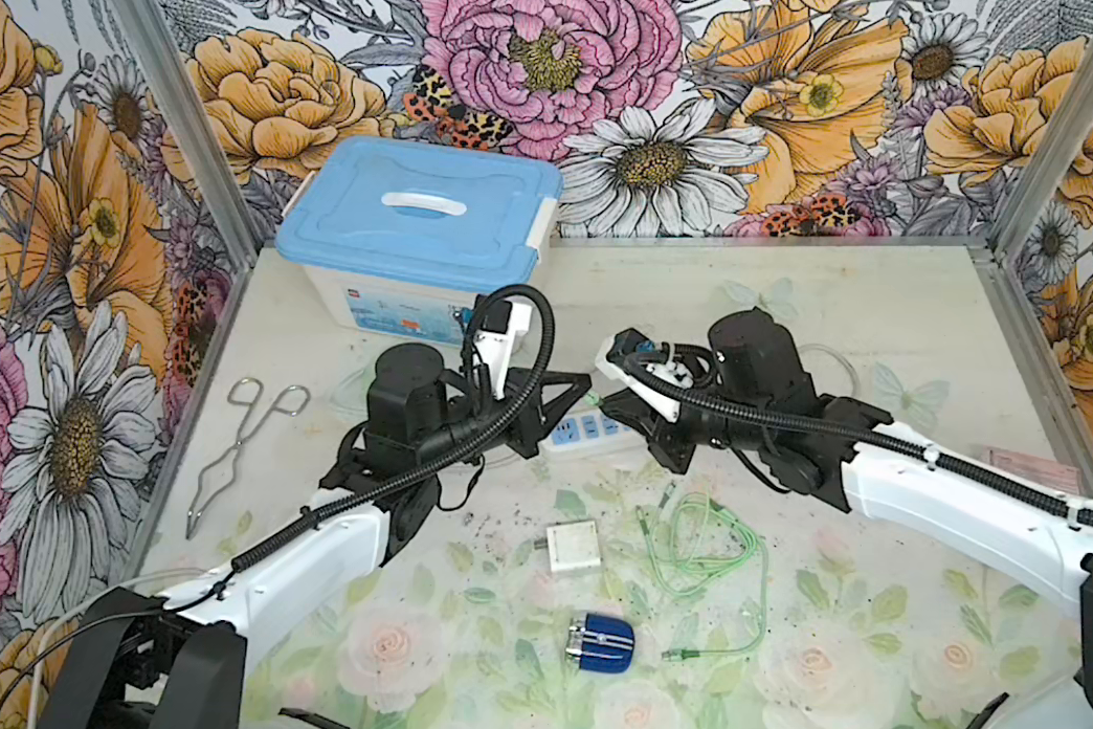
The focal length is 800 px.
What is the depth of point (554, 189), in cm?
106.2
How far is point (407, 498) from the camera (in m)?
0.645
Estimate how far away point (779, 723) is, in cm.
80.5
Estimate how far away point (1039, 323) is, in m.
1.200
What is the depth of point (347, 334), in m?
1.110
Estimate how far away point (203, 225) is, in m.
1.151
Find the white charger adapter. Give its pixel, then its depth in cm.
(573, 546), 89.1 cm
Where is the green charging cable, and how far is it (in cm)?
(693, 543), 92.8 cm
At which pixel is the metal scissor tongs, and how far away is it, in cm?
(247, 391), 106.6 cm
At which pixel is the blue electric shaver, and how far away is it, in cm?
(597, 642), 82.3 cm
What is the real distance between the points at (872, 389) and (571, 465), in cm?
42.5
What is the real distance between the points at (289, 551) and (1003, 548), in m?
0.469
